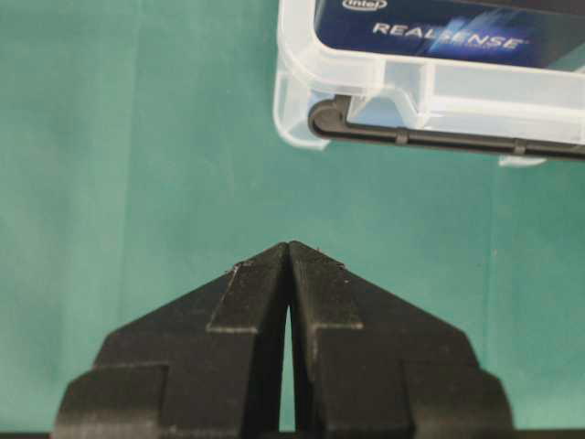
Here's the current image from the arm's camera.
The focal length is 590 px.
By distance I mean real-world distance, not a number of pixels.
The distance of the spot at pixel (110, 203) from the spot at pixel (238, 20) is about 14.1 cm.
The distance of the spot at pixel (28, 79) from the spot at pixel (212, 149) is about 12.1 cm.
The distance of the spot at pixel (34, 306) from the spot at pixel (385, 324) is about 32.6 cm.
The estimated depth of the spot at pixel (365, 163) from the camera is 38.3 cm.
Along the camera's viewing axis, the spot at pixel (212, 149) is 37.7 cm out.
Between the spot at pixel (385, 324) and the spot at pixel (28, 79), the one that lies farther from the camera is the spot at pixel (28, 79).
The estimated depth of the spot at pixel (34, 306) from the camera is 36.6 cm.
